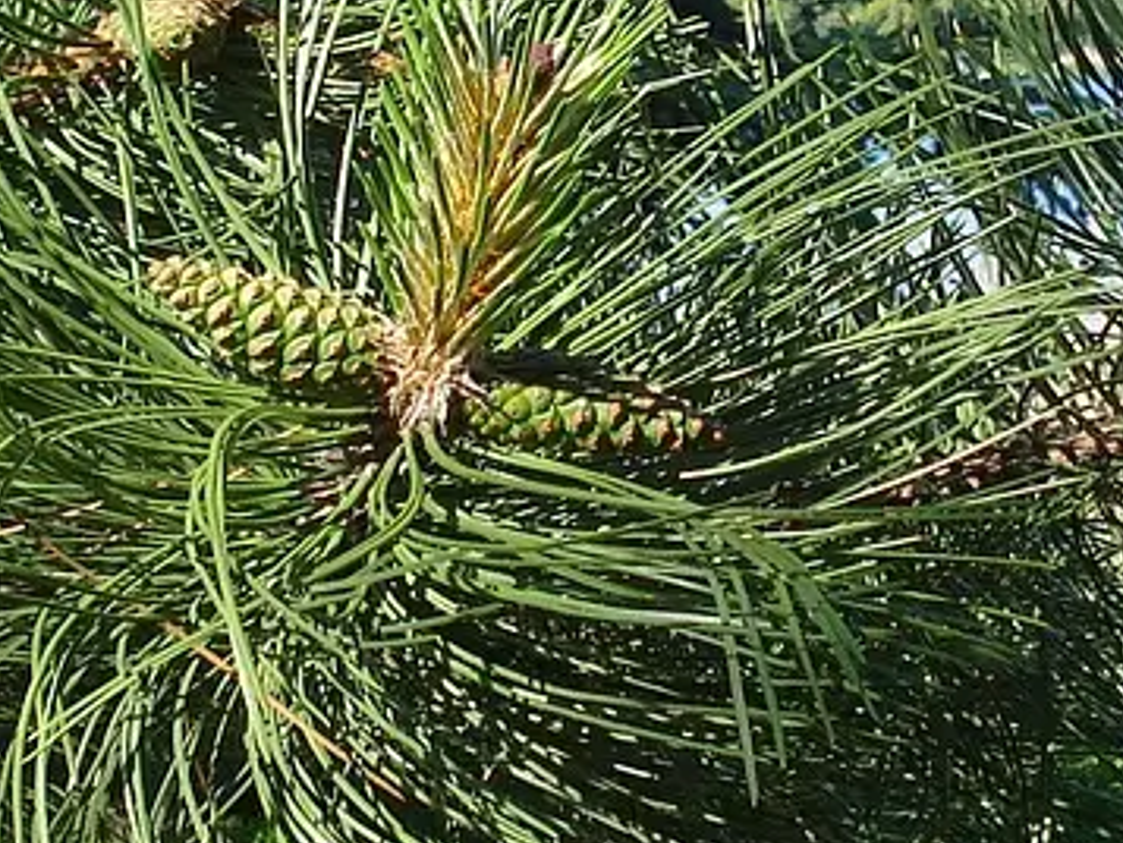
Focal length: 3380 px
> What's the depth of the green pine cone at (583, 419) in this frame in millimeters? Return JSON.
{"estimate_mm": 752}
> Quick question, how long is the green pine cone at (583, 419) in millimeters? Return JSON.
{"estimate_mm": 57}
